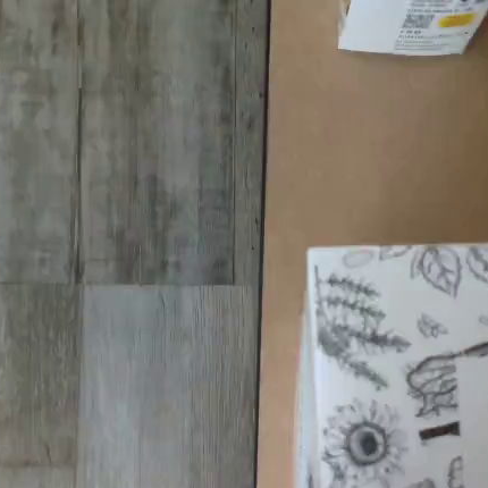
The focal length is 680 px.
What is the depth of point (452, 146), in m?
0.314
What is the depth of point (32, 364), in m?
0.370
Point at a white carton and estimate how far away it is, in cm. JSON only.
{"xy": [397, 27], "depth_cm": 29.0}
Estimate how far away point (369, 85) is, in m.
0.316
